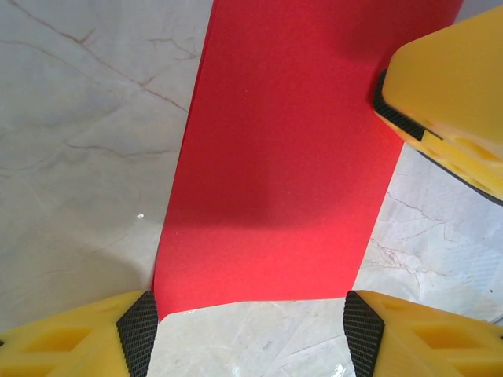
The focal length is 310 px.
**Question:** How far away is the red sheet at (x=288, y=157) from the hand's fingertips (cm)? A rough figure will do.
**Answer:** 5 centimeters

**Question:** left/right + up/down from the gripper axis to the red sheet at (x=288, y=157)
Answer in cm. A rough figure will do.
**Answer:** 1 centimeter right; 4 centimeters up

